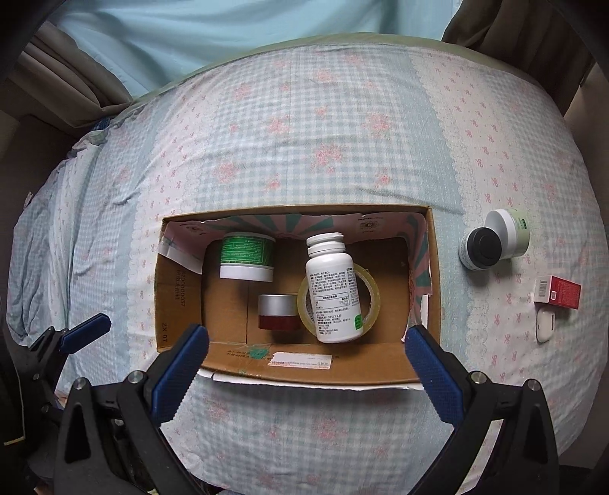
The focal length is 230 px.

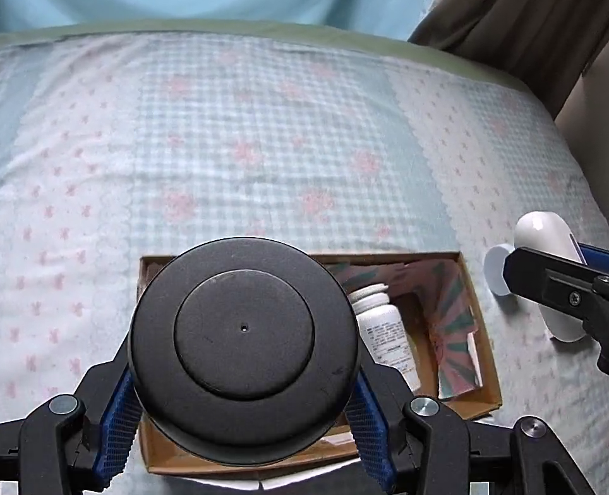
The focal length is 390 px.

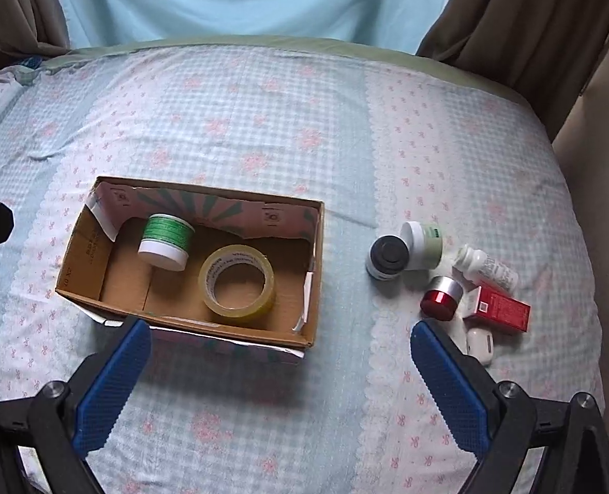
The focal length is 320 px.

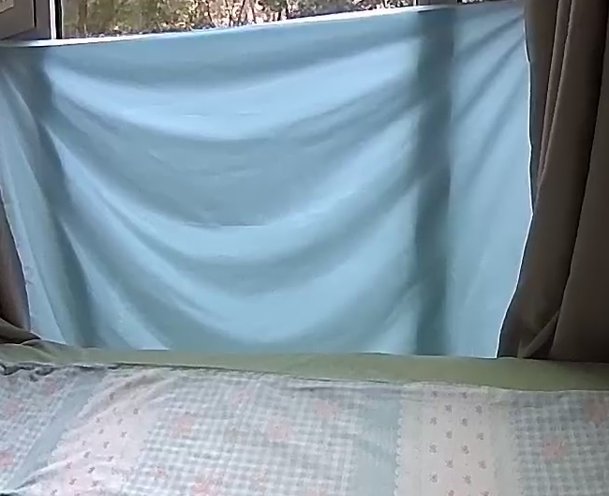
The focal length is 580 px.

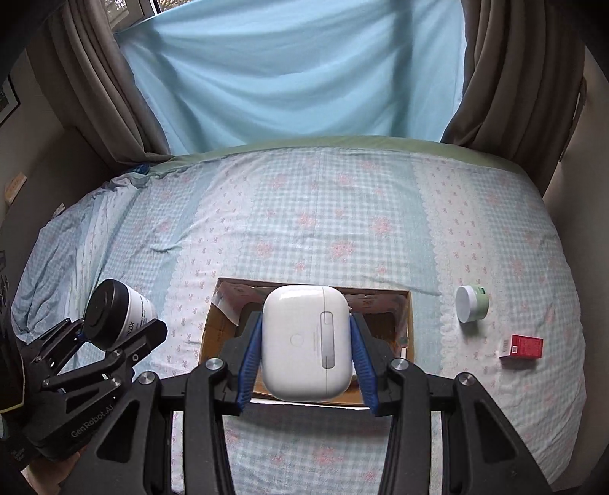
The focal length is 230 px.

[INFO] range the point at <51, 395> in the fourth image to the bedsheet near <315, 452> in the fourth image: 58.3 cm
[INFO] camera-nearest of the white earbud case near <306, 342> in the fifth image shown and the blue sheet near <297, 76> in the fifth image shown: the white earbud case
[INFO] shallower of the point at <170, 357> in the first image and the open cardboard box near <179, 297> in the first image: the point at <170, 357> in the first image
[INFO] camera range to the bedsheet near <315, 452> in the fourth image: 83.2 cm
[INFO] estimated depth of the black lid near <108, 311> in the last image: 11.5 cm
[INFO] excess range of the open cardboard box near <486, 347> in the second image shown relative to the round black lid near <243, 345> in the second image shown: 27.7 cm
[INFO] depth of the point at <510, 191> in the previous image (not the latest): 108.0 cm
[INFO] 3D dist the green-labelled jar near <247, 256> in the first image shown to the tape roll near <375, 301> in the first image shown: 15.1 cm
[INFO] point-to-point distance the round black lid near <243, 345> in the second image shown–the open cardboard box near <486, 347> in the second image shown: 34.6 cm
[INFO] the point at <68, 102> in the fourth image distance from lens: 125.6 cm
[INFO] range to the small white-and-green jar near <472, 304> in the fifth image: 32.2 cm
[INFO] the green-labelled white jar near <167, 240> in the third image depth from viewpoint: 37.5 cm
